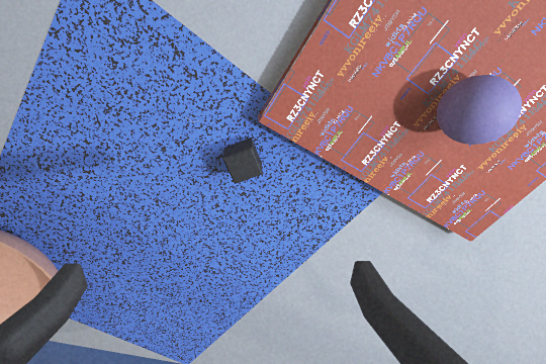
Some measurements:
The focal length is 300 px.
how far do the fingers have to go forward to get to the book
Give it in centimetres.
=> ~12.4 cm.
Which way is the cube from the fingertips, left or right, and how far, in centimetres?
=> 0.9 cm to the right.
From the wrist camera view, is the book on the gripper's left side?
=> Nope.
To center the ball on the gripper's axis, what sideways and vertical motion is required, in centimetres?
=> 14.5 cm to the right / 4.1 cm up.
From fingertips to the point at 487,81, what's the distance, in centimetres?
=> ~18.7 cm.
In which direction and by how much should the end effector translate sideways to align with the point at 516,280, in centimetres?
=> 29.7 cm to the right.
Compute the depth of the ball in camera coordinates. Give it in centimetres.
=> ~17.5 cm.
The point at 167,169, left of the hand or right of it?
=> Left.
